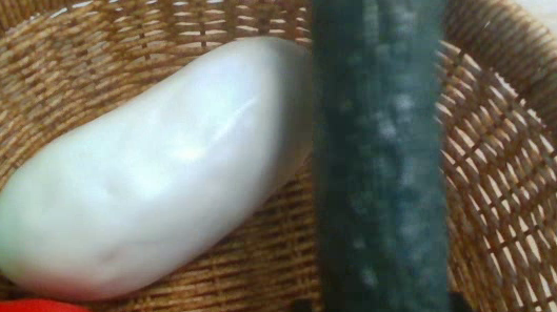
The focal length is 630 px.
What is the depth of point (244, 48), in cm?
22.2
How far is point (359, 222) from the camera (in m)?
0.151
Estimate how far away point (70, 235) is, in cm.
19.4
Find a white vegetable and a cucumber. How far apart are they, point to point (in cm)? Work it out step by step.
White vegetable: at (151, 166), depth ≈ 19.9 cm
Cucumber: at (381, 182), depth ≈ 14.9 cm
Gap across the image ≈ 6.3 cm
Depth gap = 19.9 - 14.9 = 5.0 cm
Distance = √(gap across the image² + depth gap²) = √(6.3² + 5.0²) = 8.0 cm
